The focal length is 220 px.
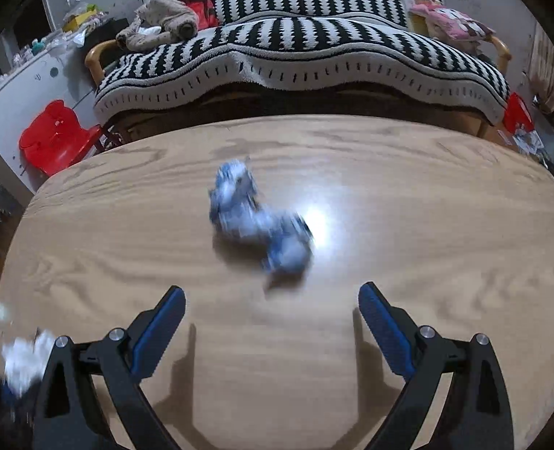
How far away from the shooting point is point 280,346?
0.103m

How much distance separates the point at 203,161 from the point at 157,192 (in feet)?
0.164

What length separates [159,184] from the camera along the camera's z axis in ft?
0.584

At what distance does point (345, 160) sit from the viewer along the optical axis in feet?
0.551

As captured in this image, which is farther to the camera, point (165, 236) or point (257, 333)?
point (165, 236)

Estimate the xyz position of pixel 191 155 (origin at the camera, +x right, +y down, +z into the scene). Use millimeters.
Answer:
(-81, -67, 193)

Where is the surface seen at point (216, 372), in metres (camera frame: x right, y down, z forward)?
(-0.032, 0.079, 0.097)

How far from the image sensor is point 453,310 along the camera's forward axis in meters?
0.097

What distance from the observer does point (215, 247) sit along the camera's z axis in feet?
0.454

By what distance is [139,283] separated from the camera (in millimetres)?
129

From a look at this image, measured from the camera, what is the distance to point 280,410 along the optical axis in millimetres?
84

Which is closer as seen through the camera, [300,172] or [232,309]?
[232,309]

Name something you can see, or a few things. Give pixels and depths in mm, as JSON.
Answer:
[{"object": "blurred blue-white wad", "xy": [257, 224], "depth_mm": 117}]

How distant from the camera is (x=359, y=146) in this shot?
176 millimetres

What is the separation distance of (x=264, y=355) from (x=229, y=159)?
15.2 centimetres

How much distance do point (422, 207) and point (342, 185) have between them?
0.064 m

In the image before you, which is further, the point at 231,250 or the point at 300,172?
the point at 300,172

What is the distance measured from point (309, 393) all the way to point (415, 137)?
9.15 inches
